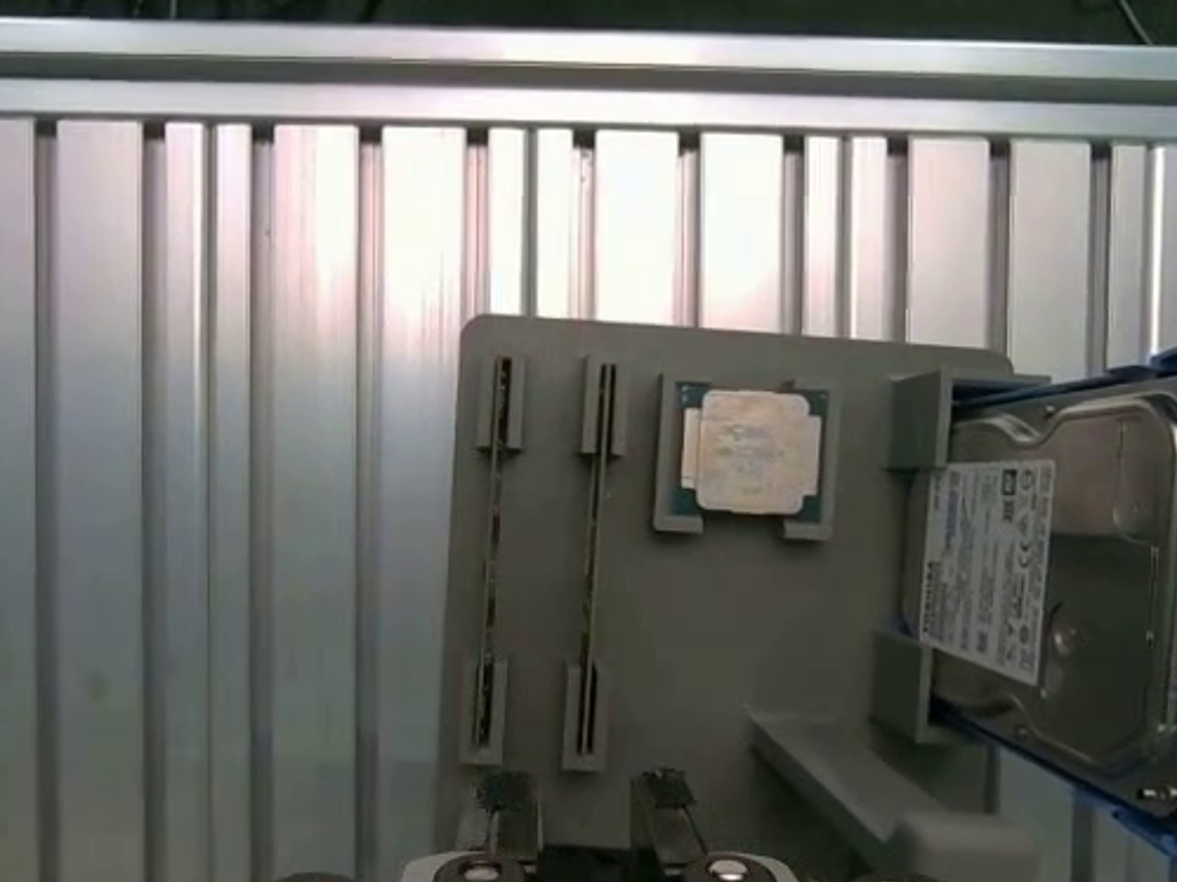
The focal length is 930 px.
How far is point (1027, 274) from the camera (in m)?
0.354
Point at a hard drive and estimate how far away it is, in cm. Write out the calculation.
Location: (1090, 609)
Edge pixels: (1088, 385), (1088, 786)
Apparent span = 786 - 385 = 401 px
Physical span ≈ 10.2 cm
Depth = focal length × physical span / apparent span = 930 × 10.2 / 401 = 23.7 cm
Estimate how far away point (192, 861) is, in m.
0.346
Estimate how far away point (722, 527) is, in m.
0.343
